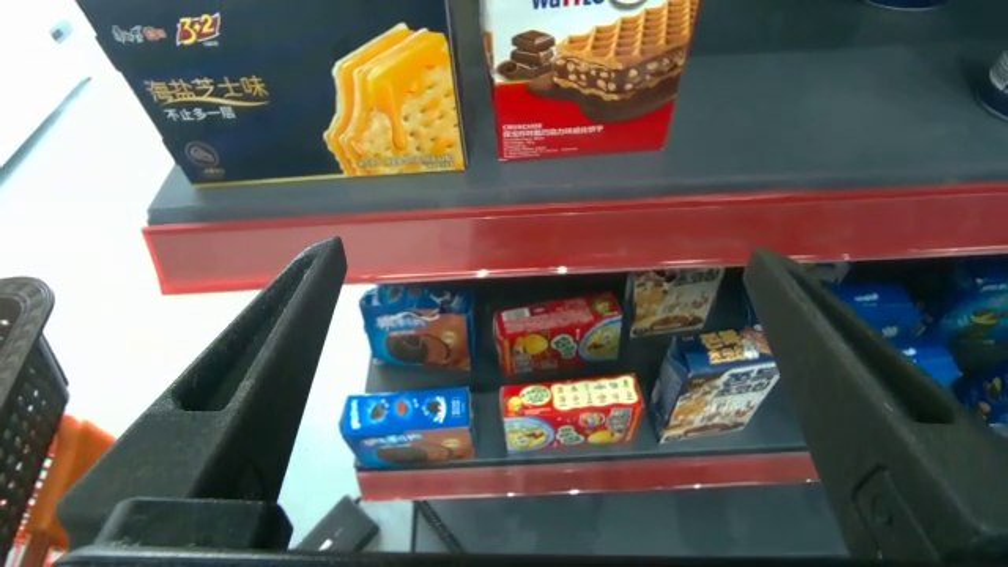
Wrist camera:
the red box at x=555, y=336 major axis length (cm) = 14
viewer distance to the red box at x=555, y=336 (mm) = 577
